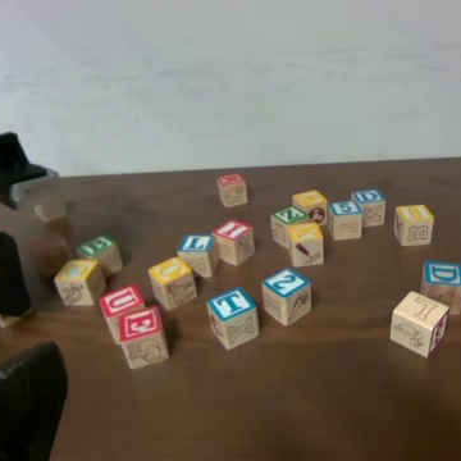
Query: Is the horizontal gap from the blue-numbered wooden cube at (444, 274) to the left edge bigger than half the image width?
[A] yes [B] no
Result: A
Query: If something were placed exactly halfway between the pale yellow-faced wooden cube at (170, 274) and the blue-numbered wooden cube at (444, 274), would it appear to the left of the pale yellow-faced wooden cube at (170, 274)?
[A] no [B] yes
Result: A
